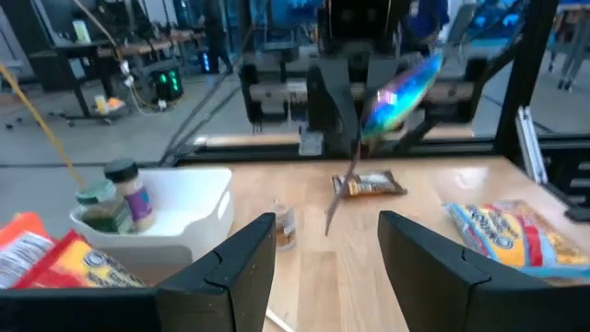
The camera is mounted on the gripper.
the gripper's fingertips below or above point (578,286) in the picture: above
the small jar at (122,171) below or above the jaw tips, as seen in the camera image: above
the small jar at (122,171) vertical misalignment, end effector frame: down by 9 cm
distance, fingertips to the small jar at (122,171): 41 cm
